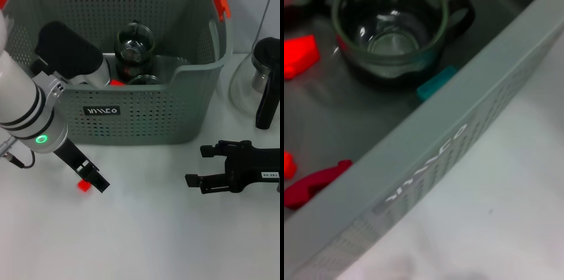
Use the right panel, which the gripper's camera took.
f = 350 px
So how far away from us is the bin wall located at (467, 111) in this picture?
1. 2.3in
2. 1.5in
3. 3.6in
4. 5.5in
3

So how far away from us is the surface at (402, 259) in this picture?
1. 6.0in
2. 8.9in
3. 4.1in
2

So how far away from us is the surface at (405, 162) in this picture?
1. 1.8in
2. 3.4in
2

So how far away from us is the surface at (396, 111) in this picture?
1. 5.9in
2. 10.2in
2

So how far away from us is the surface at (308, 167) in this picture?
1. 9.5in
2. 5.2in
1

